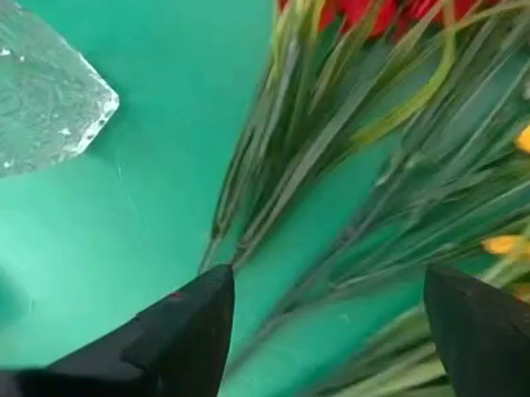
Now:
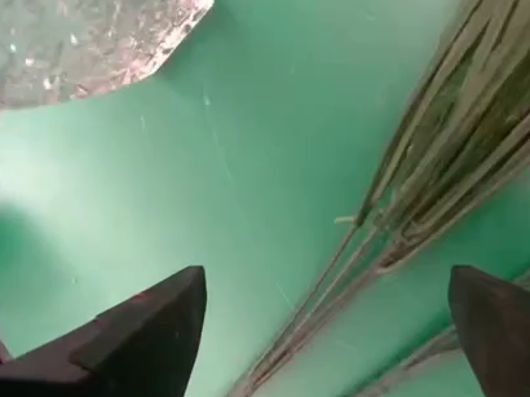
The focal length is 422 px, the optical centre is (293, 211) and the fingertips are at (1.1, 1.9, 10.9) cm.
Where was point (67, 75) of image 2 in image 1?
[20, 158]
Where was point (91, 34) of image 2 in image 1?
[34, 133]
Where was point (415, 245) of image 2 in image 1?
[247, 248]
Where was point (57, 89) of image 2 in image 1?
[13, 167]
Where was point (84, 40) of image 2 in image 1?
[30, 137]
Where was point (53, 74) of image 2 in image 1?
[10, 158]
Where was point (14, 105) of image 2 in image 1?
out of view
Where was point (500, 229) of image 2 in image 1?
[300, 231]
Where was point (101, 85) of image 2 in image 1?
[43, 163]
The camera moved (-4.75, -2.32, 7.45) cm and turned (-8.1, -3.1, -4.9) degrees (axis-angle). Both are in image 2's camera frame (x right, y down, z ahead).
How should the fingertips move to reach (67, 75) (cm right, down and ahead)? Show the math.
In image 1: (20, 158)
Lens distortion: small, but the parallax is too slight for a reliable depth
Depth ≈ 10.8 cm
Right of the camera = (x - centre x) · depth / focal length = (67 - 293) · 10.8 / 422 = -5.8 cm
Down from the camera = (y - centre y) · depth / focal length = (75 - 211) · 10.8 / 422 = -3.5 cm
Offset = (right, down, depth) - fingertips = (-5.8, -3.5, 10.8) - (1.1, 1.9, 10.9) = (-6.9, -5.4, -0.1) cm
Is that point where the fingertips would close? no
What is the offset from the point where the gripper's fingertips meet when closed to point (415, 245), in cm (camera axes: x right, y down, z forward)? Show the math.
In image 1: (247, 248)
Lens distortion: small
Corrected for the turn = (247, 248) rotated by (8.1, 3.1, 4.9) degrees = (270, 185)
Disparity in x = 270 - 415 = -145 px
Pixels from centre = 270 - 293 = -23 px
Depth = (focal length · move right - pixels from centre · move ahead) / disparity = (422 · (-4.75) - (-23) · 7.45) / (-145) = (-2004.5 - (-171.35)) / (-145) = -1833.15 / (-145) = 12.6 cm
Right of the camera = (x - centre x) · depth / focal length = (415 - 293) · 12.6 / 422 = 3.6 cm
Down from the camera = (y - centre y) · depth / focal length = (245 - 211) · 12.6 / 422 = 1.0 cm
Offset = (right, down, depth) - fingertips = (3.6, 1.0, 12.6) - (1.1, 1.9, 10.9) = (2.5, -0.9, 1.7) cm
Is that point where the fingertips would close? no
